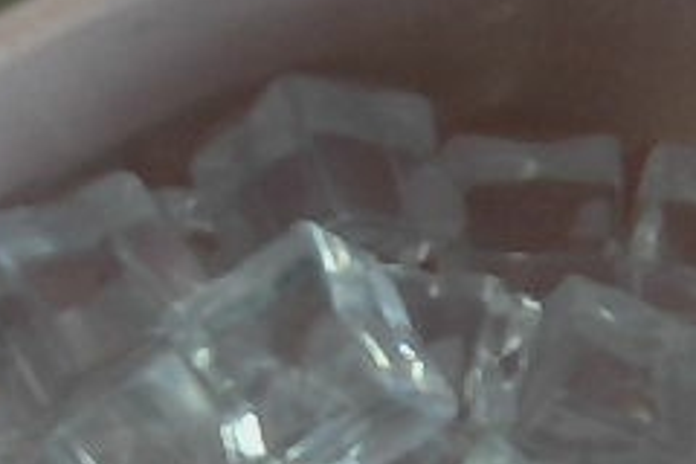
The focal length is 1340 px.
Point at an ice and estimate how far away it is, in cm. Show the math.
Pixel: (50, 291)
Endpoints: (9, 210), (119, 356)
Apparent span = sqrt((119 - 9)**2 + (356 - 210)**2) = 183 px
Real span ~ 2.1 cm
Depth = focal length * real span / apparent span = 1340 * 2.1 / 183 = 15.4 cm
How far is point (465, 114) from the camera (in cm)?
17.1
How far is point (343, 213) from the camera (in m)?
0.167
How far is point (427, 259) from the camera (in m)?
0.169
